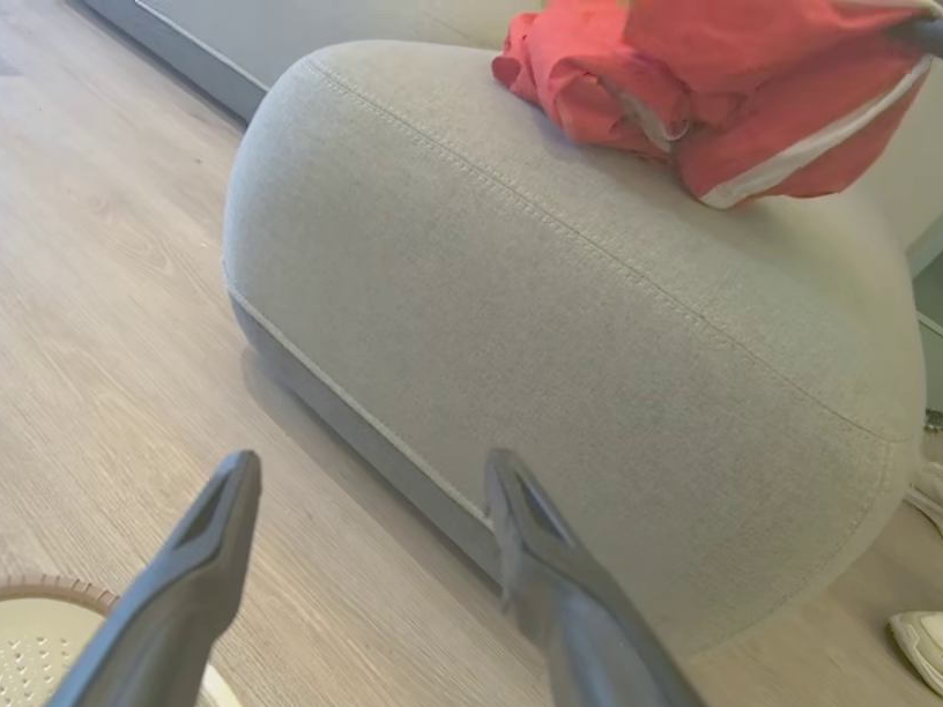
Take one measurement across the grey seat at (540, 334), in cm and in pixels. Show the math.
Actual span ≈ 54.6 cm
Endpoints: (226, 215), (907, 475)
Apparent span = √((907 - 226)² + (475 - 215)²) = 729 px
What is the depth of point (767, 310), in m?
0.332
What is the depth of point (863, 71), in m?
0.295
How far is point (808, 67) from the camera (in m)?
0.312
